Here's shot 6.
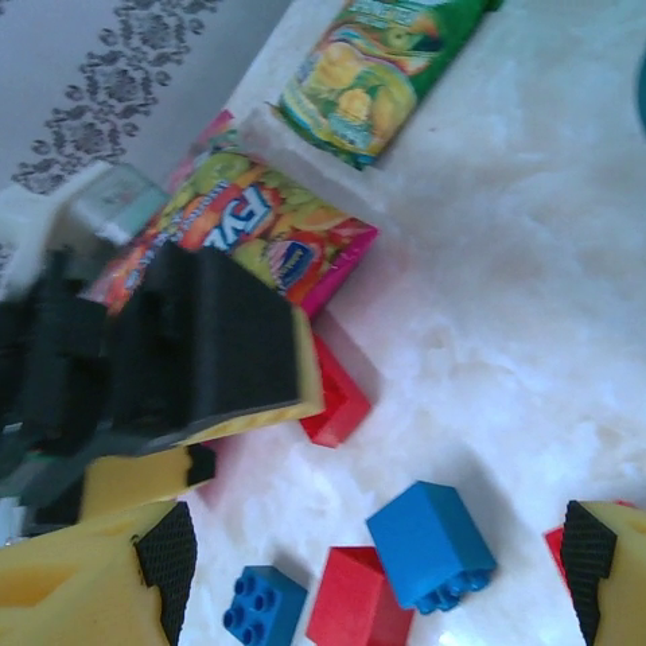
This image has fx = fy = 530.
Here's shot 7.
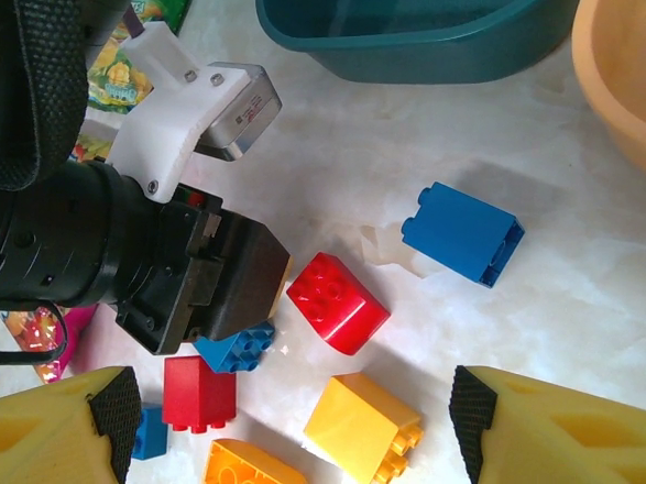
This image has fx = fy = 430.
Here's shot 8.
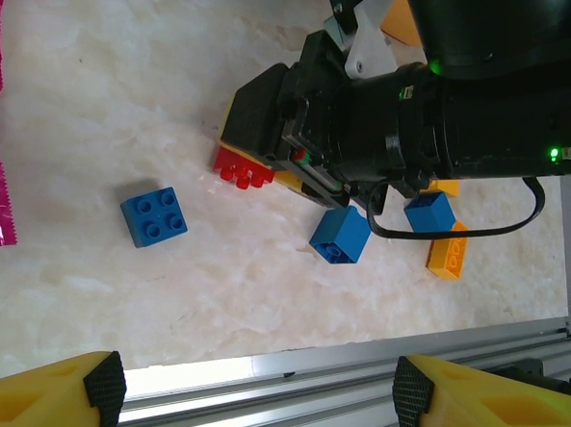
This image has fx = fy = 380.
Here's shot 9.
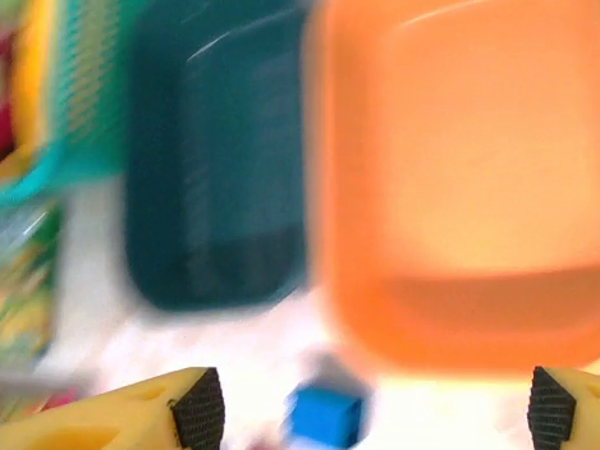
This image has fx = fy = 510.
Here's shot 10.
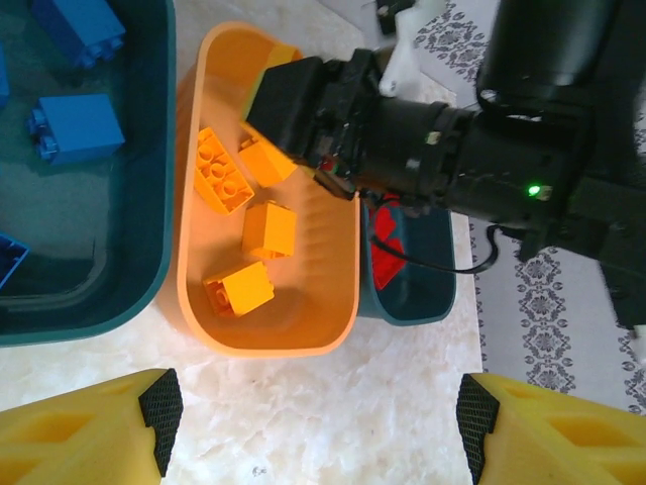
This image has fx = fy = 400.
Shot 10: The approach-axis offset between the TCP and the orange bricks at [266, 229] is 226 millimetres.
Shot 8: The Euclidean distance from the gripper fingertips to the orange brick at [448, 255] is 379 millimetres.
